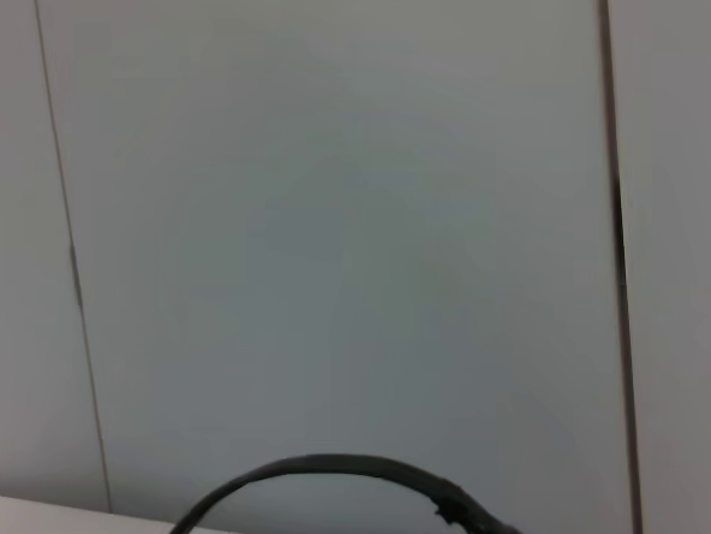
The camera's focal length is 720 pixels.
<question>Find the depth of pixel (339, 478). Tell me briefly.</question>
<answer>48.0 cm.</answer>
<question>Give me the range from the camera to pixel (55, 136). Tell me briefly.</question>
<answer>That's 53.6 cm.</answer>
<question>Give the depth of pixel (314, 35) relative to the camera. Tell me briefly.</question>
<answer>Estimated at 43.2 cm.</answer>
